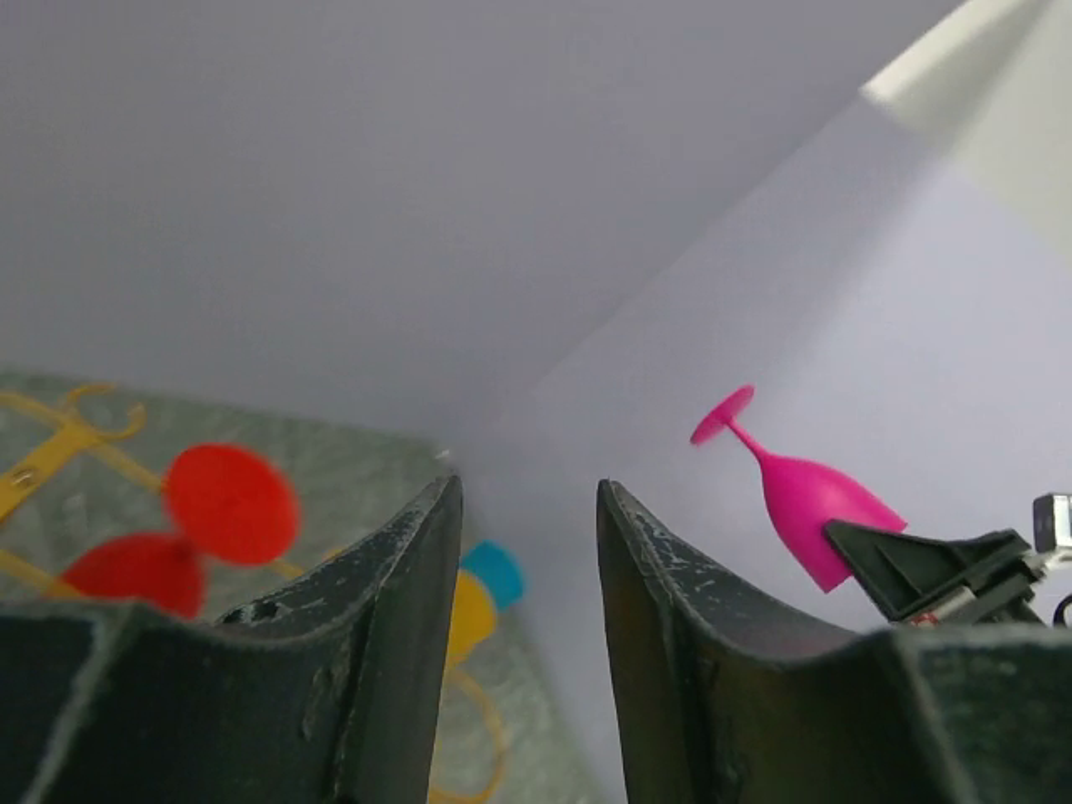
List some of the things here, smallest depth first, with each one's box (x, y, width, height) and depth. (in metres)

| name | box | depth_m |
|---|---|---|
| red round object | [162, 444, 138, 120] | 0.344 |
| red round object | [62, 533, 144, 85] | 0.368 |

